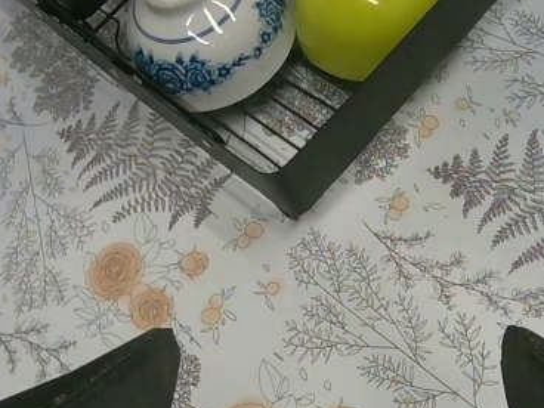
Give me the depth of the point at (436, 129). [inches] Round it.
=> Roughly 14 inches from the viewpoint.
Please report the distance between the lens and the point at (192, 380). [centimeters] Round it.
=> 34 centimeters, roughly.
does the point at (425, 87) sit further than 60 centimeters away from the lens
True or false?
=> False
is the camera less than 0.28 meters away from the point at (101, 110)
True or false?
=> False
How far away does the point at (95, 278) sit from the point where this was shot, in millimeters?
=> That's 398 millimeters.
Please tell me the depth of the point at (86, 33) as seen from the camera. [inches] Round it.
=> Roughly 16 inches from the viewpoint.
